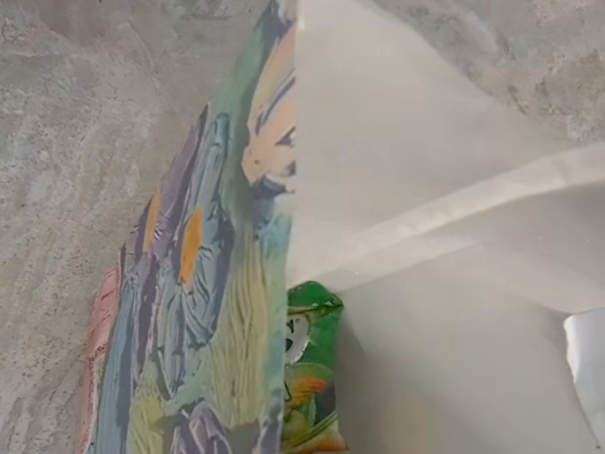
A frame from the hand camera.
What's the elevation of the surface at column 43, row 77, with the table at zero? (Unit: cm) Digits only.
0.0

